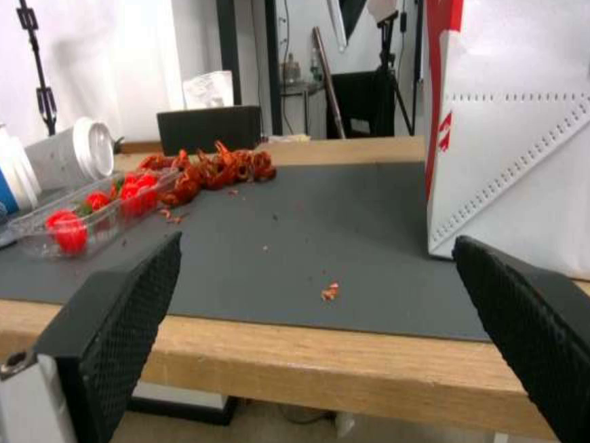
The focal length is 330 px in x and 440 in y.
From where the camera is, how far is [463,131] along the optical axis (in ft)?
0.776

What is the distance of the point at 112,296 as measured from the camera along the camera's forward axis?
0.081 metres

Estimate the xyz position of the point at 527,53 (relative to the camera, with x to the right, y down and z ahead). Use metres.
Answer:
(0.151, -0.082, 0.215)

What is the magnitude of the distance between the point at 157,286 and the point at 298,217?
0.281 m

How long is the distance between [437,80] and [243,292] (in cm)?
19.9

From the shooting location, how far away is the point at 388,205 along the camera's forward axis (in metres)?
0.383

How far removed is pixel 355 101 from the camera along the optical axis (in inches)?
104.72

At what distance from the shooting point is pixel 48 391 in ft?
0.199

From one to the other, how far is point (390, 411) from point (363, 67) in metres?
2.782

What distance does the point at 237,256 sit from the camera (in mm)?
303

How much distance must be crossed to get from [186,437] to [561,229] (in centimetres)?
115.9

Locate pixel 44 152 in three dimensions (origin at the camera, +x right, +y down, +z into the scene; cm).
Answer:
(-41.9, -8.7, 53.8)

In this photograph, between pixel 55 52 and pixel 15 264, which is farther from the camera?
pixel 55 52

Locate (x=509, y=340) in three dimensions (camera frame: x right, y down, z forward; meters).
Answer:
(0.059, 0.025, 0.091)

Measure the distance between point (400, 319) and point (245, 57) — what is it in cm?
103.4

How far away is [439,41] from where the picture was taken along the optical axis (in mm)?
251

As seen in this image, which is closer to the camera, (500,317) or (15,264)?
(500,317)

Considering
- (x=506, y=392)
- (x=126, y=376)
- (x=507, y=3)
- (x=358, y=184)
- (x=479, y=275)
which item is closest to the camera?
(x=126, y=376)

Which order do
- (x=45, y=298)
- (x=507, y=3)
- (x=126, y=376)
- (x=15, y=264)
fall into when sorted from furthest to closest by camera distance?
(x=15, y=264)
(x=45, y=298)
(x=507, y=3)
(x=126, y=376)

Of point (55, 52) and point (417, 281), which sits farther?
point (55, 52)

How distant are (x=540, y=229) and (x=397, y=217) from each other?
136mm

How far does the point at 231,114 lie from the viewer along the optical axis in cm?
74.9

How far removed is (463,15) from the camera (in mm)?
221
